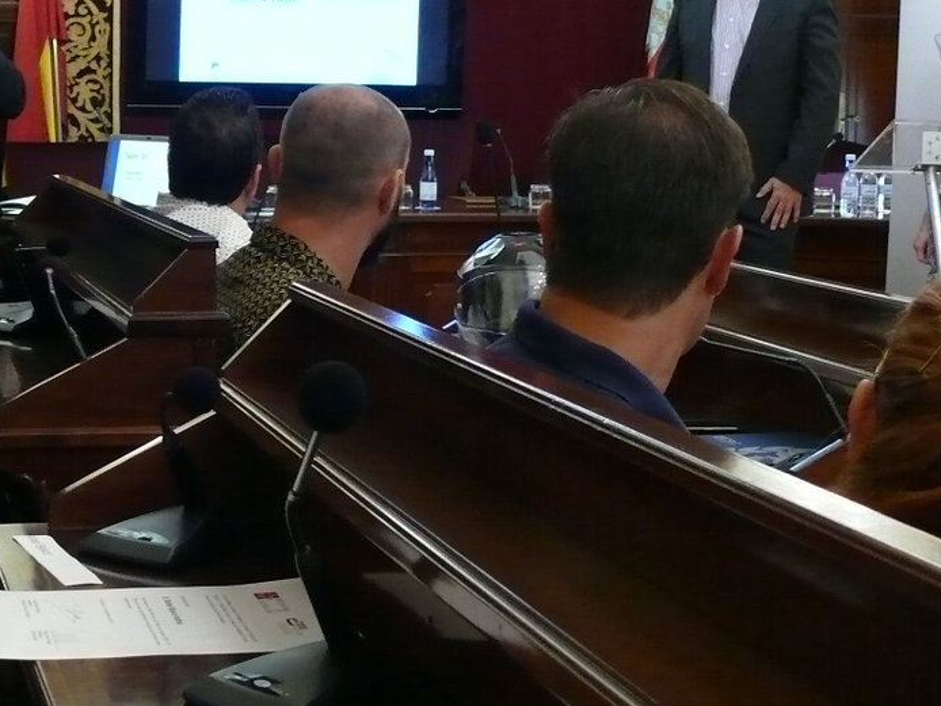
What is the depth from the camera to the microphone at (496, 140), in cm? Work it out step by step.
Edge pixels: (483, 120), (516, 204)
Physical span across the line of sight ≈ 32.5 cm
Span in the image = sqrt((516 - 483)^2 + (204 - 120)^2) = 90 px
Focal length ≈ 2050 px
Distance = focal length * physical span / span in the image = 2050 * 32.5 / 90 = 740.3 cm
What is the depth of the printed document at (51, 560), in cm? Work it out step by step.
Edge pixels: (11, 539), (102, 581)
Physical span across the line of sight ≈ 9.2 cm
Span in the image = sqrt((102 - 11)^2 + (581 - 539)^2) = 100 px
Distance = focal length * physical span / span in the image = 2050 * 9.2 / 100 = 188.6 cm
